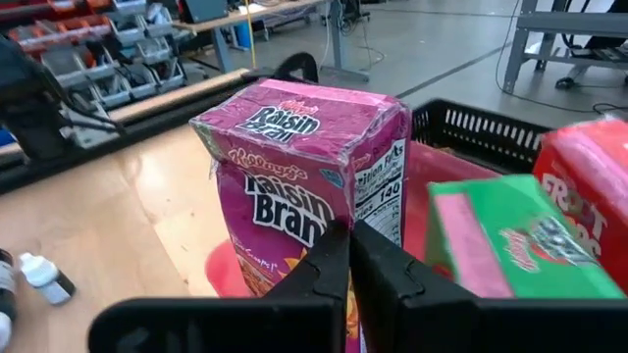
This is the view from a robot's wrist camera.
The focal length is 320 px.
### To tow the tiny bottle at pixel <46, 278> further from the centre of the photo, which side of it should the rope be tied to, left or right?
Left.

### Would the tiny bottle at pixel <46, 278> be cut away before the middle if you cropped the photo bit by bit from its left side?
Yes.

